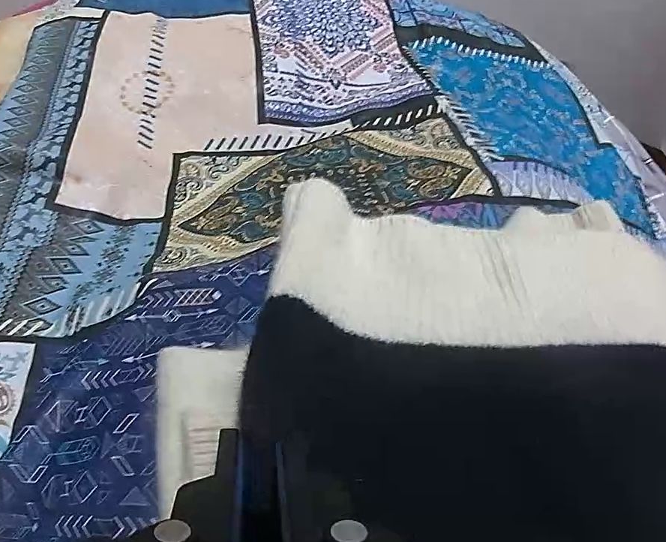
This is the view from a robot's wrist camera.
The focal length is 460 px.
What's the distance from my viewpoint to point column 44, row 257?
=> ~10.3 in
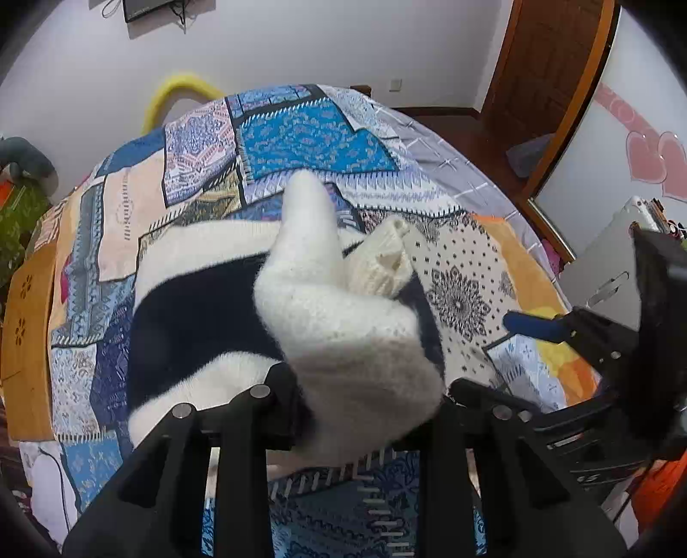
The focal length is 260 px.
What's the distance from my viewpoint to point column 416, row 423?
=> ~2.8 in
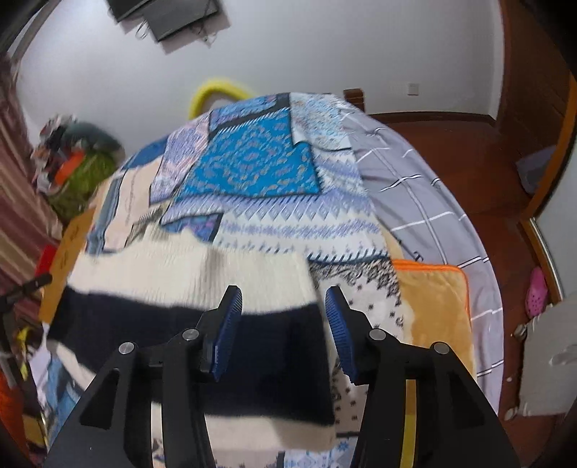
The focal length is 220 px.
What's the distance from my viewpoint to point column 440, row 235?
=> ~10.5 in
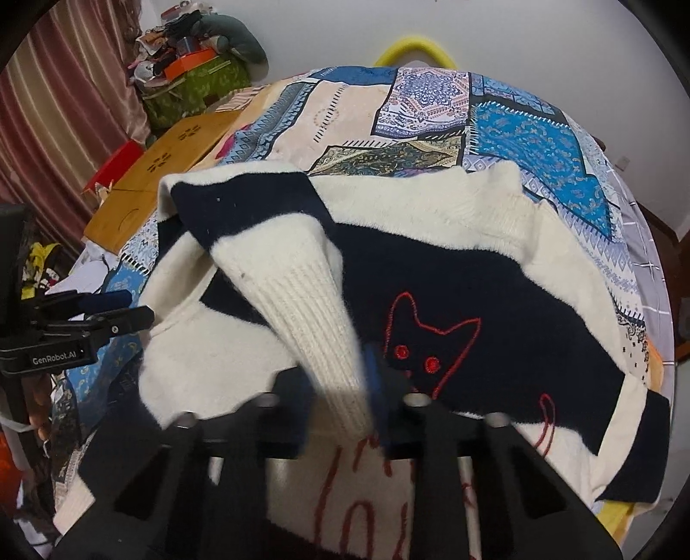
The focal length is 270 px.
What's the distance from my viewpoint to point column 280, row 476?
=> ~3.9 in
